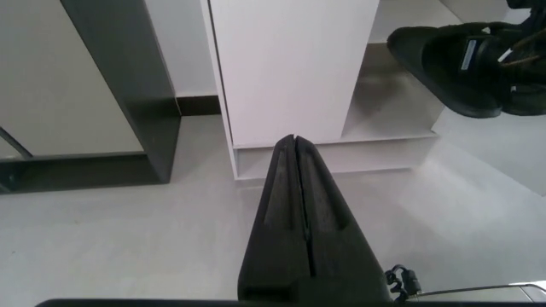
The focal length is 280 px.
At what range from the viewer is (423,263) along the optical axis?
0.563 metres

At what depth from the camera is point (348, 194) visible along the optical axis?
665mm

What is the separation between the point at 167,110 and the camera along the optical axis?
704 mm

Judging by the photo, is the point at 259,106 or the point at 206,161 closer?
the point at 259,106

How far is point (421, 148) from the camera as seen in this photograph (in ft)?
2.130

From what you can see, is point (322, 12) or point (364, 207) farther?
point (364, 207)

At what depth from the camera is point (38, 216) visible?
62.2 centimetres

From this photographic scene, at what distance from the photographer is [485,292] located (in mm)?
518

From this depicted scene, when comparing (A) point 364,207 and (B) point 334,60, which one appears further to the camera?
(A) point 364,207

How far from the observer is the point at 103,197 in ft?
2.140

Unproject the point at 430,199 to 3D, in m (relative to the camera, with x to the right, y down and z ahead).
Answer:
(0.372, 0.097, 0.657)

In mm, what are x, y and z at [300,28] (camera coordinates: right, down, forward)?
(40, -188, 402)

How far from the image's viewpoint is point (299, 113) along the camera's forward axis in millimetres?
526

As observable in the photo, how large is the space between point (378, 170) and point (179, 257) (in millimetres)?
507

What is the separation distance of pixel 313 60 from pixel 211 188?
15.19 inches

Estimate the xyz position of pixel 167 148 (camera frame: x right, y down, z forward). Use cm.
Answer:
(-25.9, -2.2, 68.2)

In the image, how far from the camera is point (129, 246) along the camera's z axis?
1.899 ft

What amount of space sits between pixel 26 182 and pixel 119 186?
0.212 meters

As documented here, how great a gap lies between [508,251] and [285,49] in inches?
24.38

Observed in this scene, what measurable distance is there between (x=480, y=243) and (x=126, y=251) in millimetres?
747

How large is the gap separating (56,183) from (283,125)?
0.552m
